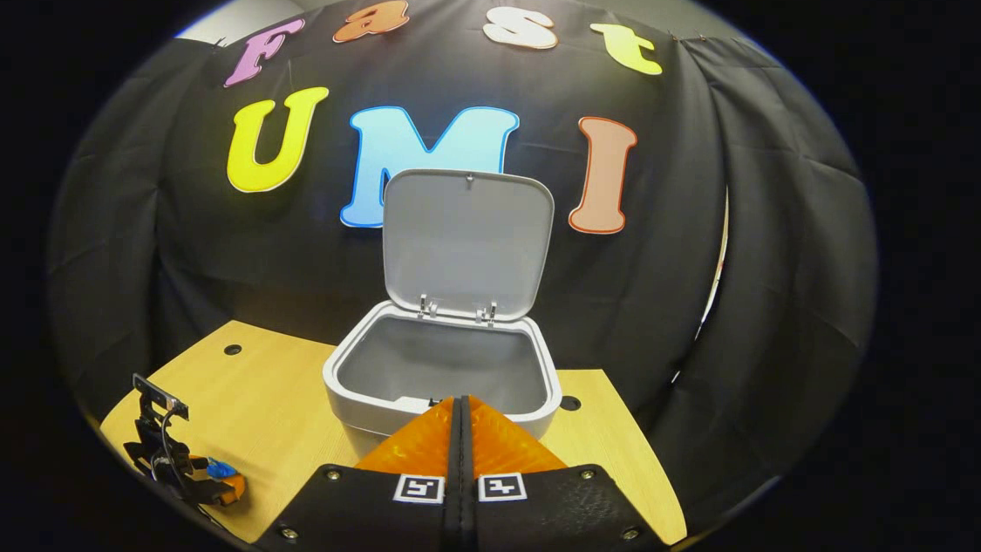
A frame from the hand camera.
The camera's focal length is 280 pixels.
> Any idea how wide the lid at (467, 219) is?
~19.1 centimetres.
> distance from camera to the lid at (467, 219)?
~29.8 centimetres.
